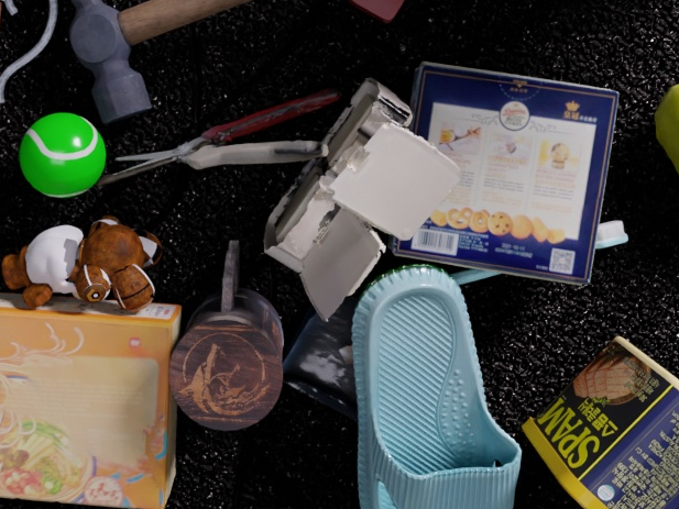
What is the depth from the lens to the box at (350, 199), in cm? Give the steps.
Edges: (410, 108), (272, 258)
True size across the view: about 14.1 cm
Size in the image = sqrt((410 - 272)^2 + (258 - 108)^2) = 204 px
Focal length: about 1010 px
Distance = focal length * true size / size in the image = 1010 * 14.1 / 204 = 69.8 cm
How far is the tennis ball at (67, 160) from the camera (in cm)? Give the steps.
Edges: (18, 156), (106, 156)
True size across the view: about 6.7 cm
Size in the image = 106 - 18 = 88 px
Distance = focal length * true size / size in the image = 1010 * 6.7 / 88 = 76.9 cm
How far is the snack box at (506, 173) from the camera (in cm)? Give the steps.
Edges: (411, 127), (610, 154)
True size across the view: about 14.9 cm
Size in the image = sqrt((610 - 411)^2 + (154 - 127)^2) = 201 px
Distance = focal length * true size / size in the image = 1010 * 14.9 / 201 = 74.9 cm
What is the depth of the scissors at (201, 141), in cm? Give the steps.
Edges: (104, 175), (338, 91)
True size across the view: about 18.3 cm
Size in the image = sqrt((338 - 104)^2 + (175 - 91)^2) = 249 px
Distance = focal length * true size / size in the image = 1010 * 18.3 / 249 = 74.2 cm
